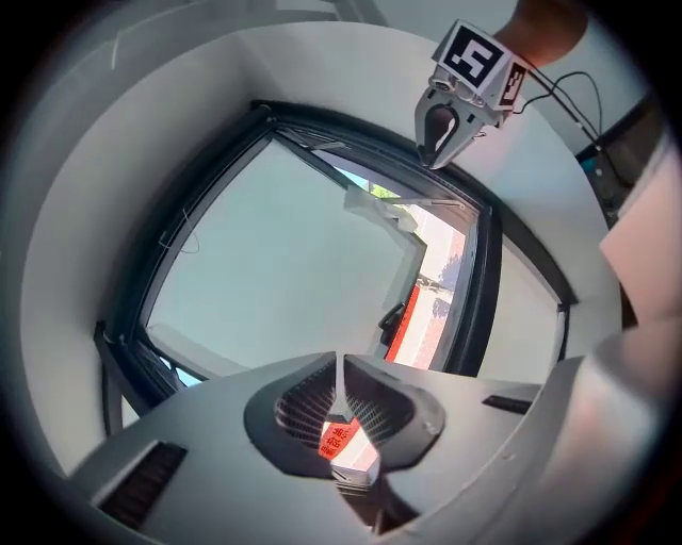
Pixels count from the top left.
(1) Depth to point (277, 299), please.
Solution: 18.0 inches
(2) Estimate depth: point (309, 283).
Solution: 19.6 inches
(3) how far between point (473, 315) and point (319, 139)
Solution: 25.5 inches
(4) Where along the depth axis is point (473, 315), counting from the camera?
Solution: 11.6 inches
